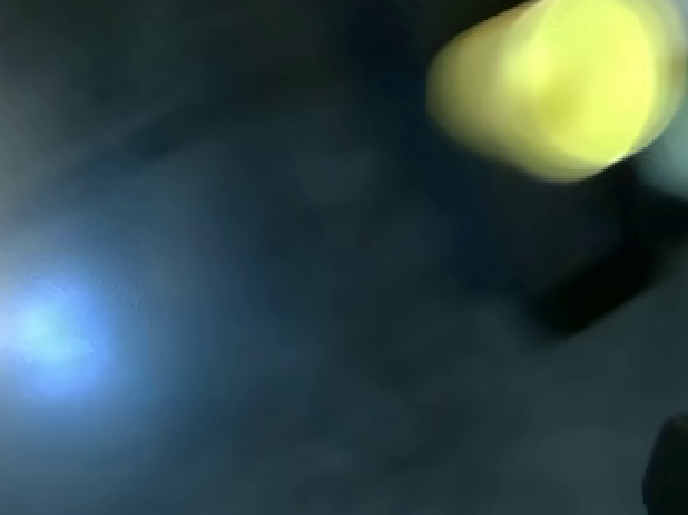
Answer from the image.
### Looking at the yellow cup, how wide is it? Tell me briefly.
From the image, the width of the yellow cup is estimated at 0.073 m.

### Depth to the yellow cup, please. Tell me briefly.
The estimated depth of the yellow cup from the camera is 0.281 m.

